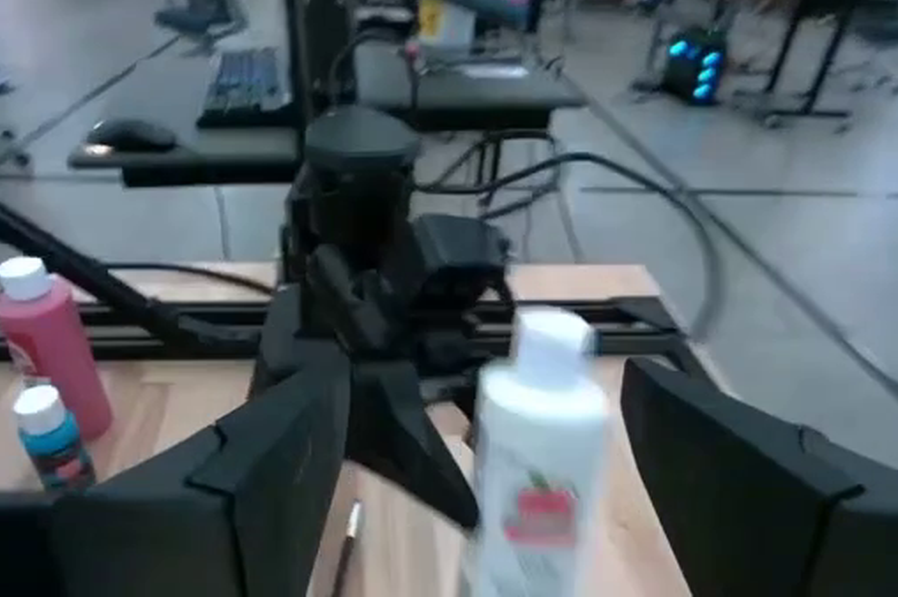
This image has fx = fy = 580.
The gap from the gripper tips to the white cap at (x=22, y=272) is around 0.422 m.
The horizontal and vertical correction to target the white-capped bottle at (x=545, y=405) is 0.033 m right and 0.069 m down.
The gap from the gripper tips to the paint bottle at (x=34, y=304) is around 0.423 m.
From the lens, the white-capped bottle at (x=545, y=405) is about 0.227 m away.
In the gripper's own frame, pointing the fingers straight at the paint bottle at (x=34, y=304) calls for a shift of 0.299 m left and 0.103 m down.
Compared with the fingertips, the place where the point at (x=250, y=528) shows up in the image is lower.
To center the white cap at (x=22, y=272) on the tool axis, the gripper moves 0.303 m left and 0.080 m down.
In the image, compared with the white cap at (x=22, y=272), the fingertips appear lower.
